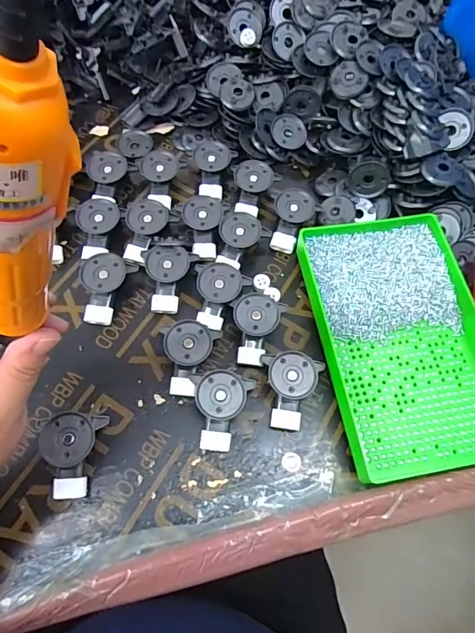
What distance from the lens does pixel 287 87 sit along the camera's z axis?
51.0 centimetres

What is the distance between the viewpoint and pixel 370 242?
0.447m

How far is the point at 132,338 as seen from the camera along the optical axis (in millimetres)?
416

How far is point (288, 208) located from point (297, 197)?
16mm

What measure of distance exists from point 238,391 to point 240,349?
0.156ft

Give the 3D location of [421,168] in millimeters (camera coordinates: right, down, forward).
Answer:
(194, -155, 446)

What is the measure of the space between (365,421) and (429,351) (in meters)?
0.098

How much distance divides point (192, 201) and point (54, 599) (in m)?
0.371

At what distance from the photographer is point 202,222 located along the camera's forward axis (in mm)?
447

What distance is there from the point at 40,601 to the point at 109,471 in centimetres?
10.0

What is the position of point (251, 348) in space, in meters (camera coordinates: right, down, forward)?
(0.013, 0.030, 0.402)

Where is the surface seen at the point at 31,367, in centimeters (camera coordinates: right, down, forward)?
(-11.7, 2.9, 24.1)

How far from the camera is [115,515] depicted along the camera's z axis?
34.9cm

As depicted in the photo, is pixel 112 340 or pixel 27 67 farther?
pixel 112 340

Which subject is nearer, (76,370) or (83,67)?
(76,370)

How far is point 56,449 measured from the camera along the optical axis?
0.342 metres

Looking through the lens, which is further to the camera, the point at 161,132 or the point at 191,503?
the point at 161,132

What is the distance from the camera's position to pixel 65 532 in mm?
342

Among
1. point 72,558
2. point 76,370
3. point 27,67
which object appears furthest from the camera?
point 76,370

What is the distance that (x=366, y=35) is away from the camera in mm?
479

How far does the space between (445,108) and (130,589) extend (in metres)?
0.549

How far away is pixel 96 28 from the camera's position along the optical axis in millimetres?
491

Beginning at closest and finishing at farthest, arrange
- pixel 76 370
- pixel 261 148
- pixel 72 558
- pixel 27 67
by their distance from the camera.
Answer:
pixel 27 67, pixel 72 558, pixel 76 370, pixel 261 148
